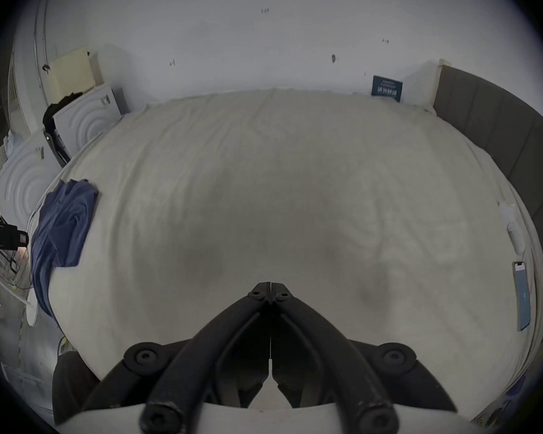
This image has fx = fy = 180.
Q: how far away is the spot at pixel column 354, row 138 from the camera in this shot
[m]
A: ~0.343 m.
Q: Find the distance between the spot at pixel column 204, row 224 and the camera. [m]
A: ~0.228 m.
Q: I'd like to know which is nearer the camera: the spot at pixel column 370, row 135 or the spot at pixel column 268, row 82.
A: The spot at pixel column 370, row 135.
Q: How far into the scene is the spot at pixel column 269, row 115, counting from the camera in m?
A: ~0.452 m.
